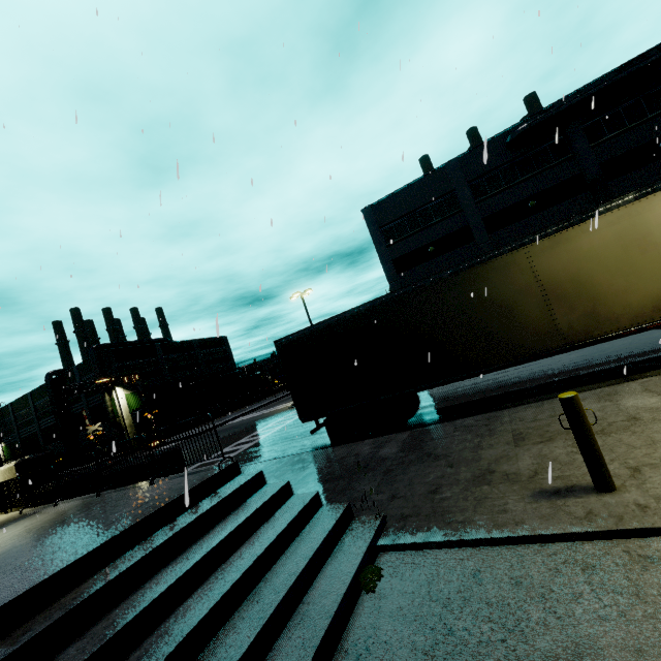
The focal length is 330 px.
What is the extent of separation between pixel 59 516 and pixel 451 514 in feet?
24.8

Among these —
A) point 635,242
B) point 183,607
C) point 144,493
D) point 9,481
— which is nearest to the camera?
point 183,607

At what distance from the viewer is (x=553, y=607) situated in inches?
113

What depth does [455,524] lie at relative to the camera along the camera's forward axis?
14.2 feet

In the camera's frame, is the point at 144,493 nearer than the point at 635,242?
Yes

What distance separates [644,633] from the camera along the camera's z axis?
7.99 ft

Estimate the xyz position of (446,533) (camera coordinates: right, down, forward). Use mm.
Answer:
(1479, 2583, 4207)

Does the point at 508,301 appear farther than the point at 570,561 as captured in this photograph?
Yes

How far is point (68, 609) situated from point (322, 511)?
3118 millimetres

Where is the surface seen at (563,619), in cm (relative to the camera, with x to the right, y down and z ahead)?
(194, 240, 275)

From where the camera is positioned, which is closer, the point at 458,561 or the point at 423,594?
the point at 423,594

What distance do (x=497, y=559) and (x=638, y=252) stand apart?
23.1ft

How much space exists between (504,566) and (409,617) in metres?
1.13

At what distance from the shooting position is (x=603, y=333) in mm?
7266

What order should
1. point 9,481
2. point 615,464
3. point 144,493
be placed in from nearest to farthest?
point 615,464 < point 144,493 < point 9,481

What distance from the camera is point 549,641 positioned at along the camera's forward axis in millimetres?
2607

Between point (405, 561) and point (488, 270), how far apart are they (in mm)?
6641

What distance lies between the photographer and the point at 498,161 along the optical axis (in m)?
26.2

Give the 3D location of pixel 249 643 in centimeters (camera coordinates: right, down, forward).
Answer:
(-74, 285, 301)

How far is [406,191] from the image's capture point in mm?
29438

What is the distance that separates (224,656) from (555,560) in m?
3.31

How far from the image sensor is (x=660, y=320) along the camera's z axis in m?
6.84

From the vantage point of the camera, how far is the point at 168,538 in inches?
164
